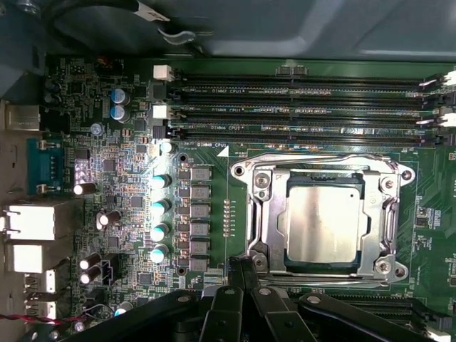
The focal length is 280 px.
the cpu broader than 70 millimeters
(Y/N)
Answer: N
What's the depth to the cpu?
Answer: 155 millimeters
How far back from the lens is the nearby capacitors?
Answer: 158 millimeters
